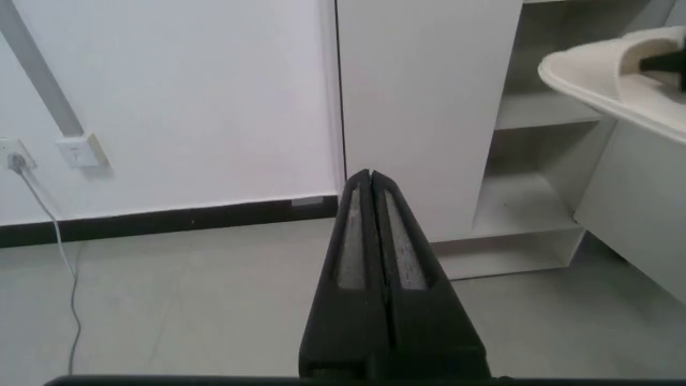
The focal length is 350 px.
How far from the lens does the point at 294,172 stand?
0.747 meters

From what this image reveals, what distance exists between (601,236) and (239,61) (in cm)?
68.3

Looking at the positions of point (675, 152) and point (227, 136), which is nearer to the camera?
point (675, 152)

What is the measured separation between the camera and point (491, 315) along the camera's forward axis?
24.54 inches

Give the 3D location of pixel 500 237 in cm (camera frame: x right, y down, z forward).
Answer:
(33.6, 8.3, 72.8)

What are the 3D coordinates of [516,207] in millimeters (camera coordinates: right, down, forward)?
(331, 18, 652)

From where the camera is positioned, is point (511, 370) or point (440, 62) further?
point (511, 370)

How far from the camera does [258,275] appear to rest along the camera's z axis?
0.703 metres

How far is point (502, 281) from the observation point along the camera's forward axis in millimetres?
678

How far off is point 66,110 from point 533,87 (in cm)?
86.2

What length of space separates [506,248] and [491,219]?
0.119 m

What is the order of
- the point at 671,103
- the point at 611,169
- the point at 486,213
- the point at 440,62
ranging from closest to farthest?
the point at 671,103 → the point at 440,62 → the point at 611,169 → the point at 486,213

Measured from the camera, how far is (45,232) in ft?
2.516

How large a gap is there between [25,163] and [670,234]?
1.106 metres

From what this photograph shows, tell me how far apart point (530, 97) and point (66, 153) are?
863 mm

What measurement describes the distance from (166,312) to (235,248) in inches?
6.98

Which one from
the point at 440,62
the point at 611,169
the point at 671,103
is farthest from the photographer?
the point at 611,169

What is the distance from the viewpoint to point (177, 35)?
587mm

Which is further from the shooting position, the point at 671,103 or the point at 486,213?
the point at 486,213

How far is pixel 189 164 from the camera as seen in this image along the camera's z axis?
71.6cm

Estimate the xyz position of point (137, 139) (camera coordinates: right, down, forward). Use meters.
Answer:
(-0.393, -0.112, 0.678)

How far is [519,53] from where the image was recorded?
647 mm

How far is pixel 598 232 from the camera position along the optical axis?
57.4cm
